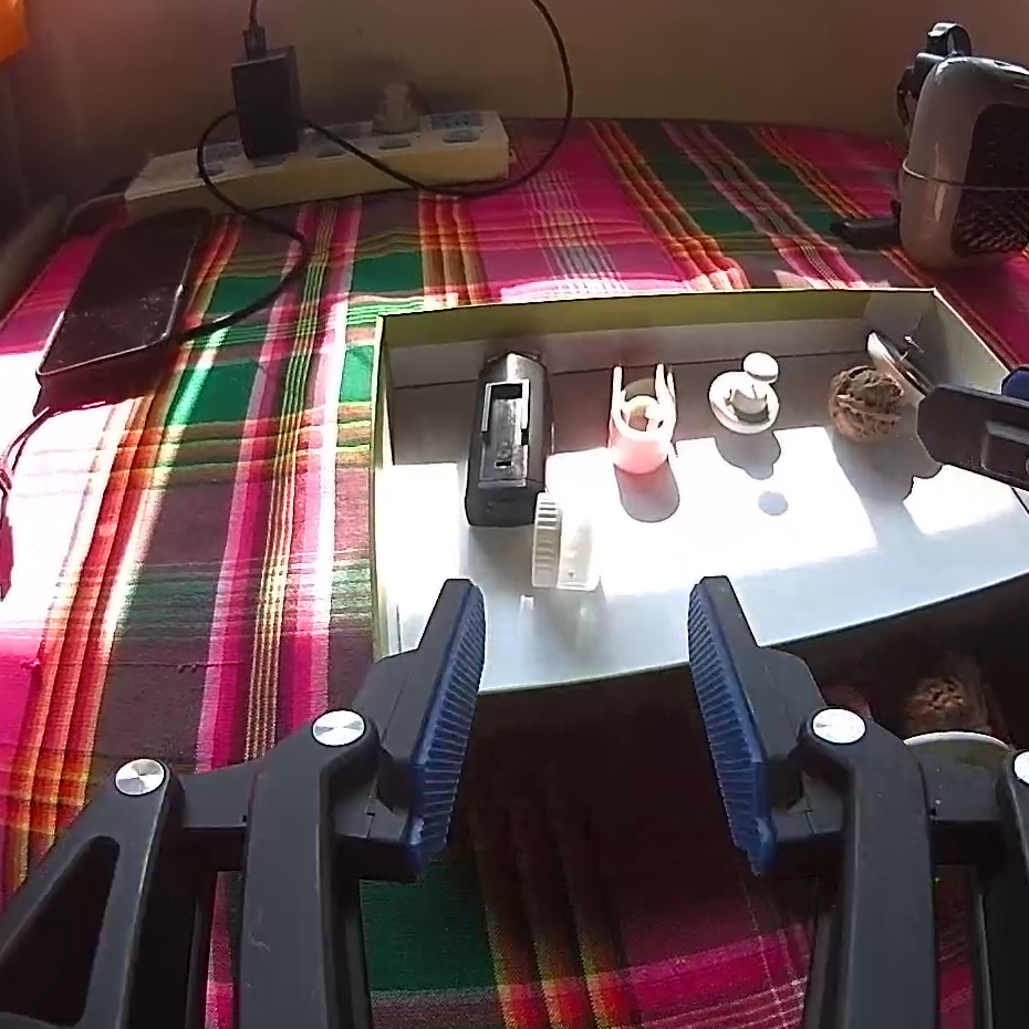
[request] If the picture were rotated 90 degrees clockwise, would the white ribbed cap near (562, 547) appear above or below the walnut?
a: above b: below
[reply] a
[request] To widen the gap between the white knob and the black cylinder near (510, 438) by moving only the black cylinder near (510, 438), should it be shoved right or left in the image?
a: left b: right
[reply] a
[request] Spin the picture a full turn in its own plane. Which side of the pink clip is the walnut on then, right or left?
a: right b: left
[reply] a
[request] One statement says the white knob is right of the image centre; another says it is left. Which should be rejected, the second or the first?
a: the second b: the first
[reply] a
